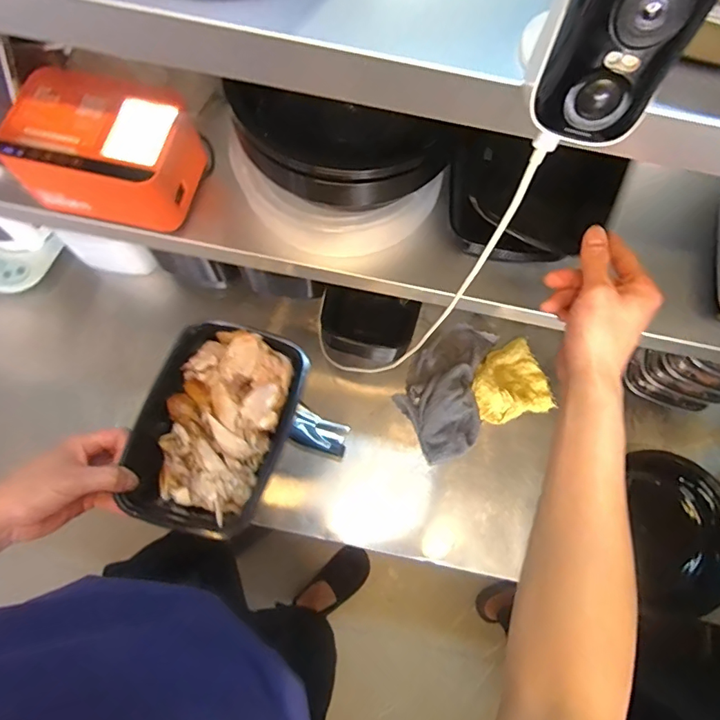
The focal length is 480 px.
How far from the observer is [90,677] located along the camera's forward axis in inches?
12.37

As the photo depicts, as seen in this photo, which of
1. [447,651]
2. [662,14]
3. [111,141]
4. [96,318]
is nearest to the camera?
[662,14]

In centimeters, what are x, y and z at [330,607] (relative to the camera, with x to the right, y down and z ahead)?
(-8.2, 69.7, 135.0)

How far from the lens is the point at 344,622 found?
4.470 ft

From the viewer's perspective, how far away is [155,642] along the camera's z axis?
15.27 inches

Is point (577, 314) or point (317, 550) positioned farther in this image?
point (317, 550)

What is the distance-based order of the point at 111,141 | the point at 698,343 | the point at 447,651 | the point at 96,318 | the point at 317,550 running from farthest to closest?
the point at 317,550 > the point at 447,651 > the point at 96,318 > the point at 698,343 > the point at 111,141

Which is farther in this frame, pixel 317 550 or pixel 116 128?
pixel 317 550

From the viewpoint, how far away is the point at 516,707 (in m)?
0.320

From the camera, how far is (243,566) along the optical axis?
1384mm

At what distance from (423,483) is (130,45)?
2.124 feet

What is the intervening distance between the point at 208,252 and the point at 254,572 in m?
1.126

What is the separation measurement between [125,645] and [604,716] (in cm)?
33.4

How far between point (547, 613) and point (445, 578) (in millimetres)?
1076

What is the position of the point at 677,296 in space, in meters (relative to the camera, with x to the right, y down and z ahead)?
(0.365, -0.073, 0.552)

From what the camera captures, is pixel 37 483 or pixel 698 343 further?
pixel 698 343

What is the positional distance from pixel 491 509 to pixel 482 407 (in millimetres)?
158

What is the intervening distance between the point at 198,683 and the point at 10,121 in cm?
53.8

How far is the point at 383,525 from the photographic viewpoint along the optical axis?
2.544 feet

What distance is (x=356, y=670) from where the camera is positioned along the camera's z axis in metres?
1.323

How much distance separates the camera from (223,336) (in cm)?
50.5

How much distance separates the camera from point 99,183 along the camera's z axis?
466 millimetres

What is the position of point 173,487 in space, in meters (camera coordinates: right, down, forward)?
(-0.192, 0.131, 0.494)
